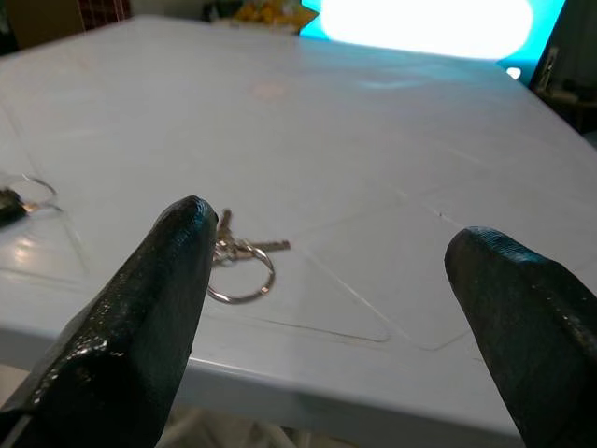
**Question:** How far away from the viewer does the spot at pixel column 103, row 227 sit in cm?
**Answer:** 24 cm.

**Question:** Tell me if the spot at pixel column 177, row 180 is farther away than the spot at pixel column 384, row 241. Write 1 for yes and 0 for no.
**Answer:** 1

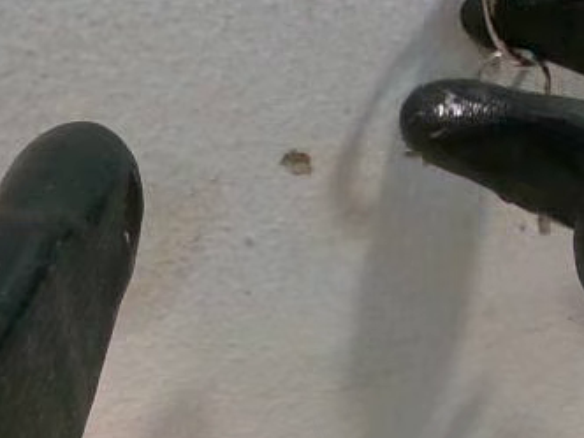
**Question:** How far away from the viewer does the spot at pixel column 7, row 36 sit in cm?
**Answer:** 14 cm.

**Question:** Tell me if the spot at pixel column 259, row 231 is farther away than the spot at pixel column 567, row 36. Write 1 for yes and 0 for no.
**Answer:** 1

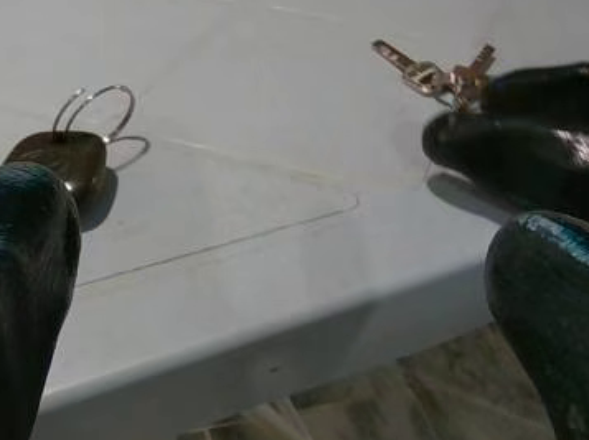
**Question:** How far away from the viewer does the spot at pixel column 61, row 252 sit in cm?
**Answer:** 9 cm.

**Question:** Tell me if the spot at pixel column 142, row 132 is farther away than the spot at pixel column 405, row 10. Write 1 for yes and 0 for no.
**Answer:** 0

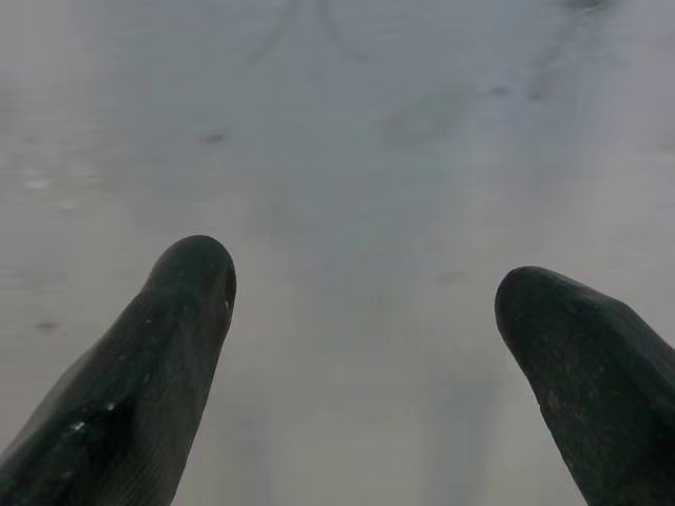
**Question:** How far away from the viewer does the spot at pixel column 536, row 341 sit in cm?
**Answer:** 9 cm.

